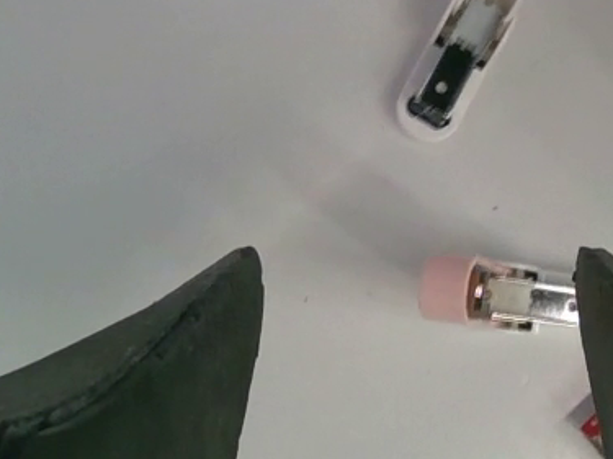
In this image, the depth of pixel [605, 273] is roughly 12.0 cm.
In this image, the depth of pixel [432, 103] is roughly 28.0 cm.
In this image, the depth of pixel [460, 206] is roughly 28.6 cm.
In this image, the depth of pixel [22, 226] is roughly 28.8 cm.
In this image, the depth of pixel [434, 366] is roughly 28.2 cm.
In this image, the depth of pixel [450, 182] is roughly 28.7 cm.
